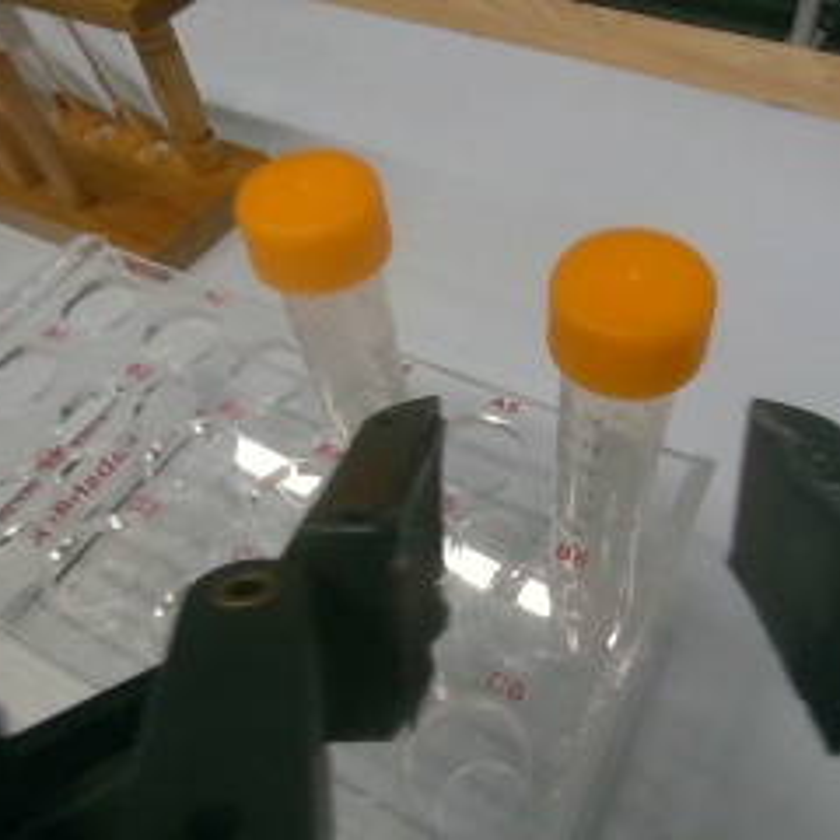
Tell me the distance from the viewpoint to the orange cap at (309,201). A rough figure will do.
4 in.
